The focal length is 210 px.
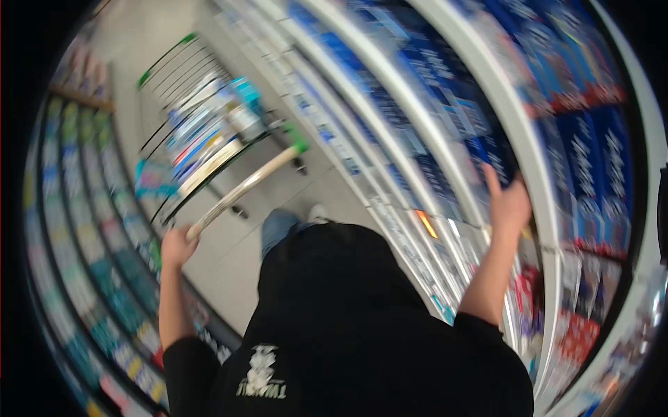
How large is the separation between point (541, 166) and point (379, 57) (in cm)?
36.7

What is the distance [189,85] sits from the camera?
28.36 inches

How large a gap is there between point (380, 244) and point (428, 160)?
10.38 inches

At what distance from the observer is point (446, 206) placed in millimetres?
605

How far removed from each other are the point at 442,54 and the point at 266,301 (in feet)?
2.233

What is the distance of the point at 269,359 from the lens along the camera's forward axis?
0.639 ft

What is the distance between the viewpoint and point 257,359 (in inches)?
7.61

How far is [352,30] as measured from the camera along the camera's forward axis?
33.5 centimetres

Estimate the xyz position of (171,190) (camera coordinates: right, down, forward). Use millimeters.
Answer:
(-545, -77, 481)

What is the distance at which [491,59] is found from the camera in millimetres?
171

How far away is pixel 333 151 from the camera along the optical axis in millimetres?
1169

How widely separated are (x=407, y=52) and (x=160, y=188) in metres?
0.759

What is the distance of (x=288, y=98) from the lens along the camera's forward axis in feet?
3.771

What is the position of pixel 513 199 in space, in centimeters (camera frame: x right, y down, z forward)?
(26.6, -2.6, 27.3)

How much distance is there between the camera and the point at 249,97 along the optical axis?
1.509 feet

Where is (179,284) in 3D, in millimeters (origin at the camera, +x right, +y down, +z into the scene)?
(-393, 158, 355)

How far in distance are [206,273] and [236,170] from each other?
0.759 meters

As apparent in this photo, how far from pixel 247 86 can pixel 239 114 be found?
0.082 meters
